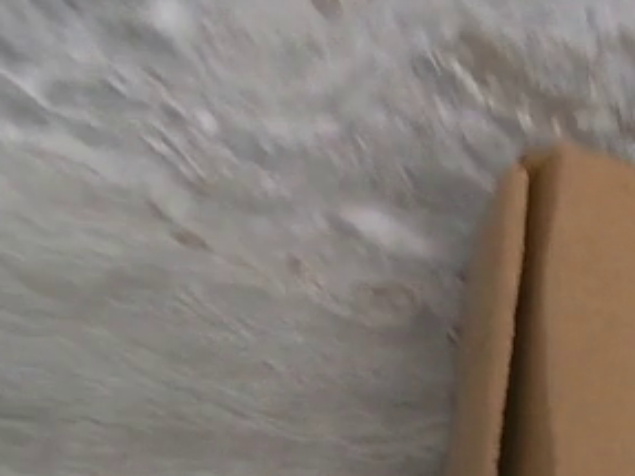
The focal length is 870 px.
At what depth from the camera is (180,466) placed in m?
0.238

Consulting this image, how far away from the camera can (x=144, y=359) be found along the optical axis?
0.253m

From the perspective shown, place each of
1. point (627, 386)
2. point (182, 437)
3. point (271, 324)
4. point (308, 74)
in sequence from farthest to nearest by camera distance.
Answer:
point (308, 74), point (271, 324), point (182, 437), point (627, 386)

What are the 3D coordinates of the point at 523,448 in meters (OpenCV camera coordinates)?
(0.047, 0.048, 0.194)

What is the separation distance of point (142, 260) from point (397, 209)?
0.278 feet

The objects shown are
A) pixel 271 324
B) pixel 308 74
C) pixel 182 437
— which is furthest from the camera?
pixel 308 74

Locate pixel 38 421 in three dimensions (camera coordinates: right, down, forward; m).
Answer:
(-0.077, 0.051, 0.239)

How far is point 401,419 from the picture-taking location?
0.255 metres

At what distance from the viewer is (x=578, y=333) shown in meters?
0.207

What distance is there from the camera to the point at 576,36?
0.344 metres

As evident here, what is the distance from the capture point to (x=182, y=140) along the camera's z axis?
0.961 ft

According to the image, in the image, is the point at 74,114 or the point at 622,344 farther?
the point at 74,114

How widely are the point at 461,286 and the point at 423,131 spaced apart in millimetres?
61

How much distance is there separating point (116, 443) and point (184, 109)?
0.117 m

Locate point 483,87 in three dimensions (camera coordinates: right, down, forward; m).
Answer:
(0.061, -0.054, 0.324)

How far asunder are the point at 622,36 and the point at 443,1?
0.073m

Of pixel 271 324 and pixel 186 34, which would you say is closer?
pixel 271 324

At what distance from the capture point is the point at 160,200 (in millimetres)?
280

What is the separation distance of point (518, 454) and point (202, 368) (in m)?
0.101

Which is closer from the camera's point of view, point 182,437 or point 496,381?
point 496,381

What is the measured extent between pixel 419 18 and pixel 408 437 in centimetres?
16.4

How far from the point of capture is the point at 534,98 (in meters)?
0.325

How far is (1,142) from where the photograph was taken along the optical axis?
28.2cm
